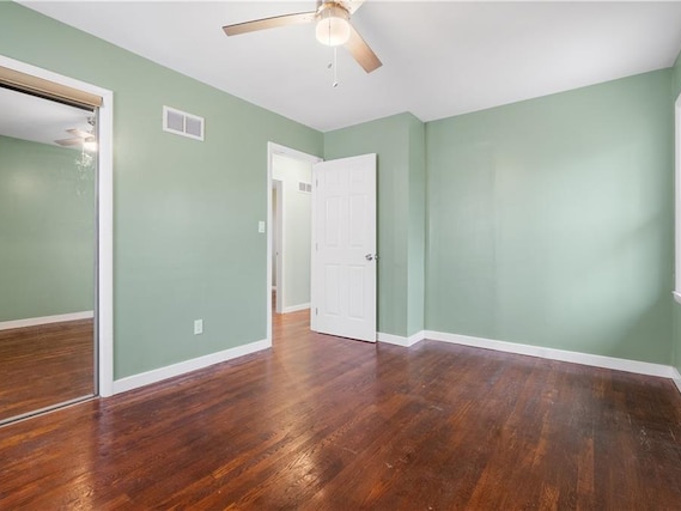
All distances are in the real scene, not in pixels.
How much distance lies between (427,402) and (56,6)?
364cm

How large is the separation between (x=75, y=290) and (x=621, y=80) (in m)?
4.94

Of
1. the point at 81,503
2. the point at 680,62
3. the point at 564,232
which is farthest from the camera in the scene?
the point at 564,232

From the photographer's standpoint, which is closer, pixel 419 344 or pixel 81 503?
pixel 81 503

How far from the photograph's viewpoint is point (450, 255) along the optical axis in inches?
168

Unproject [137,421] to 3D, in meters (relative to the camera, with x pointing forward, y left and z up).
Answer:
(2.20, 1.32, -1.07)

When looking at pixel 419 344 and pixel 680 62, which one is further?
pixel 419 344

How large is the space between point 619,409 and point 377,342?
7.28 ft

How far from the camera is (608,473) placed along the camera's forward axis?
184cm

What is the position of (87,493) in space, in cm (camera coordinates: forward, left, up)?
(155, 115, -109)

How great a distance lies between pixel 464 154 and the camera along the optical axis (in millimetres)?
4144

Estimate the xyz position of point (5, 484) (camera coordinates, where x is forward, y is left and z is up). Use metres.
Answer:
(1.58, 1.58, -1.08)

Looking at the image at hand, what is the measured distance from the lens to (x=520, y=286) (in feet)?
12.6

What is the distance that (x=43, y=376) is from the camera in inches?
103

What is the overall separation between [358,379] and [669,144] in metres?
3.32

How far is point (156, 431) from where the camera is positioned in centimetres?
209

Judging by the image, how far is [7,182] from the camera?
2.25 m

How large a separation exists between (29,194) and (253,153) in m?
1.94

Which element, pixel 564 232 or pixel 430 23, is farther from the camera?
pixel 564 232

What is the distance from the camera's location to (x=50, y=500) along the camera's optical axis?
1.49 m

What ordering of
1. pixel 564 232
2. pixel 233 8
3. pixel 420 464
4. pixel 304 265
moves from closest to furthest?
pixel 420 464, pixel 233 8, pixel 564 232, pixel 304 265

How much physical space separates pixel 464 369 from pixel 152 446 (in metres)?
2.62

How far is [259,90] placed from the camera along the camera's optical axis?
133 inches
